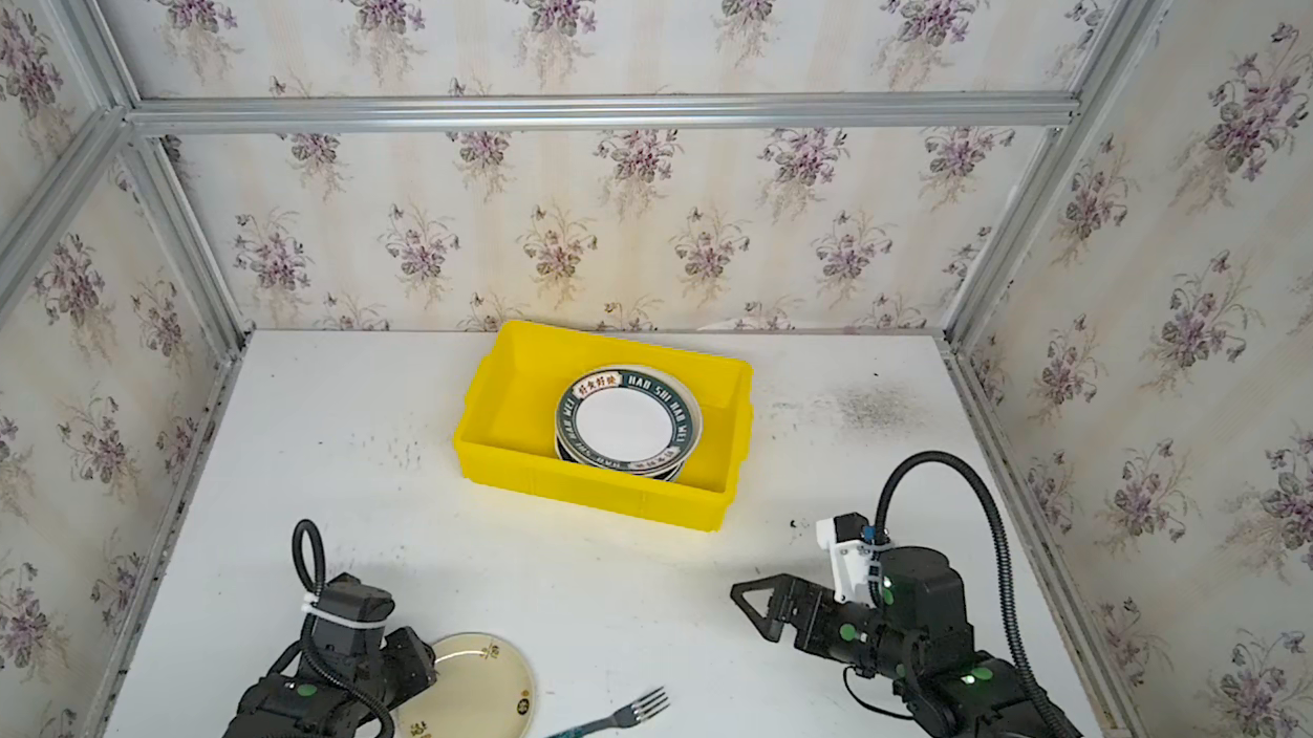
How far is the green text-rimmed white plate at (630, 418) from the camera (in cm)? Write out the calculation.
True size: about 19.6 cm
Edges: (559, 404), (702, 433)
Apparent size = sqrt((702 - 559)^2 + (433 - 404)^2) = 146 px
Focal length: about 770 px
Depth = focal length * true size / apparent size = 770 * 19.6 / 146 = 103.4 cm
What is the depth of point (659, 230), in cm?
116.1
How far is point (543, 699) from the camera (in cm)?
86.3
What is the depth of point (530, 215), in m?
1.152
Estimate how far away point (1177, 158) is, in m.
0.868
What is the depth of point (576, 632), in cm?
90.9
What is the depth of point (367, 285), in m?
1.216
